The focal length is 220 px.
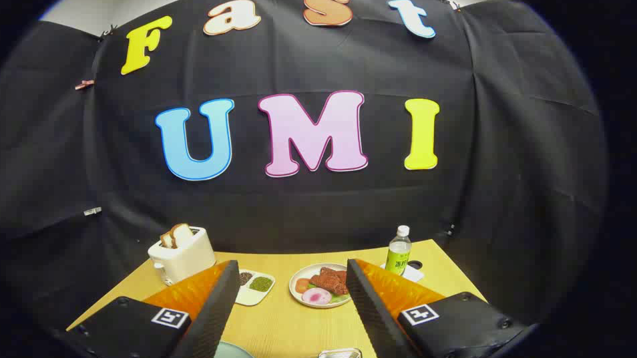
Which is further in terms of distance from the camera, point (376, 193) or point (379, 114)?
point (376, 193)

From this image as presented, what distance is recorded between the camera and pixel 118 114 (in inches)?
23.82

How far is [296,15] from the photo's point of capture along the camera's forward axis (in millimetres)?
615

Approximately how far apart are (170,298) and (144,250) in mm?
1125

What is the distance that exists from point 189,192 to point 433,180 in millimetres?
1001

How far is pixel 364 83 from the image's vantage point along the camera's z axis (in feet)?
2.35

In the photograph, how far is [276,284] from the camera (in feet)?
1.98

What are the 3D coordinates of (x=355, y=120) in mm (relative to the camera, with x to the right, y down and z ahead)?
(135, -236, 744)

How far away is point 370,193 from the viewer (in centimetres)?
82.5

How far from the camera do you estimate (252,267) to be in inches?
27.66

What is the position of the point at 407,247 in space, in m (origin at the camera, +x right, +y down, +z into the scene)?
(0.243, 0.208, 0.529)

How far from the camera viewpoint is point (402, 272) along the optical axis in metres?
0.55

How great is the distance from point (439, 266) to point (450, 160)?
19.92 inches

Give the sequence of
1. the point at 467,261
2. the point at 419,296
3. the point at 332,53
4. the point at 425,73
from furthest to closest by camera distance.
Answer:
the point at 467,261 > the point at 425,73 > the point at 332,53 > the point at 419,296

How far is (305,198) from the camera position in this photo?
798 millimetres

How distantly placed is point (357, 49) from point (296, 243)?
90.5 cm

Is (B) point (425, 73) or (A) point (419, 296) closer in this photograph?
(A) point (419, 296)

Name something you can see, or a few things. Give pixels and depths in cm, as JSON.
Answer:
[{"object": "white toaster", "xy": [183, 254], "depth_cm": 52.3}, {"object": "small divided dish", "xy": [255, 286], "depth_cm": 56.6}, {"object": "wooden table", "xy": [289, 330], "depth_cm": 40.4}, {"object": "green-labelled bottle", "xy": [398, 251], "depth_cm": 52.7}]
